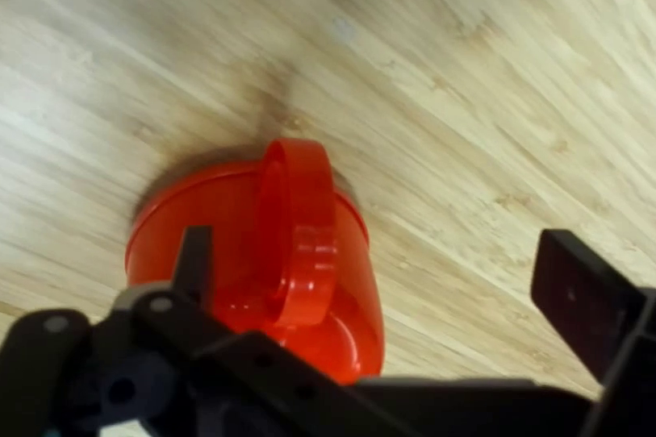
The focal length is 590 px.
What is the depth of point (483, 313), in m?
0.344
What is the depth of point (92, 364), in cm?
10.8
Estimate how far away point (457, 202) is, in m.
0.279
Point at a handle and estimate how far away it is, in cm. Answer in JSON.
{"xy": [297, 190], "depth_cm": 18.0}
